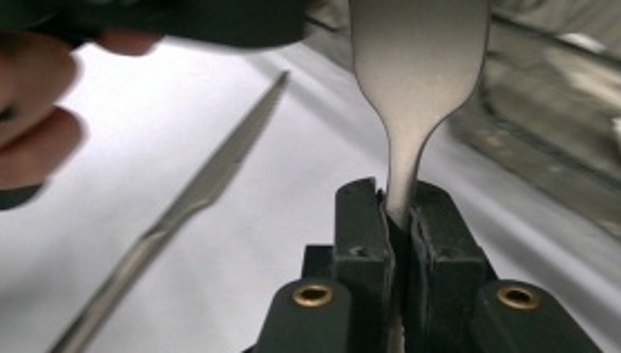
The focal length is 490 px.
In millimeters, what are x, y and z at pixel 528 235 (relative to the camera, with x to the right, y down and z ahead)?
(80, 22, 173)

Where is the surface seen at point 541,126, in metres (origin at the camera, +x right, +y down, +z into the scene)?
(0.098, -0.021, 0.200)

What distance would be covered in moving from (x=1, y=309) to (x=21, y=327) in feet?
0.078

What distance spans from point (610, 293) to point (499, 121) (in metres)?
0.068

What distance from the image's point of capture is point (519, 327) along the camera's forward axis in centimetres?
6.2

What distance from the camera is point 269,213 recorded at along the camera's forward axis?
0.764 feet

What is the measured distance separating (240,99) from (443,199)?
220 millimetres

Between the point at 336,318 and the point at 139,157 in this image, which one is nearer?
the point at 336,318

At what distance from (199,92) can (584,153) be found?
0.753 feet

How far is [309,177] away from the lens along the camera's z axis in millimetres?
236

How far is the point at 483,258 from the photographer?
7.4 centimetres

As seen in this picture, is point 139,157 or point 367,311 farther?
point 139,157

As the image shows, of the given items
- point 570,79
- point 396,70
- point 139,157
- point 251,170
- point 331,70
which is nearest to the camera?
point 396,70

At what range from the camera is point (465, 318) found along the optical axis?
0.074 meters

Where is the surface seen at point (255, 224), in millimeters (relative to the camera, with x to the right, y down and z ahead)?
(-25, 23, 232)

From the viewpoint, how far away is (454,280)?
7.3 cm

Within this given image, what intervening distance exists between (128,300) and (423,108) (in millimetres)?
191

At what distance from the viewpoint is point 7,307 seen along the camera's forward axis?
0.265 m

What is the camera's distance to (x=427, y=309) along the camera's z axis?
75 mm

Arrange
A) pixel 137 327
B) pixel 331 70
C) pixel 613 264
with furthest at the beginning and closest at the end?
pixel 331 70 > pixel 137 327 > pixel 613 264

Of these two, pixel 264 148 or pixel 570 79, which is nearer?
pixel 570 79

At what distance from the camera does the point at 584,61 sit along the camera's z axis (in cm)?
11.7
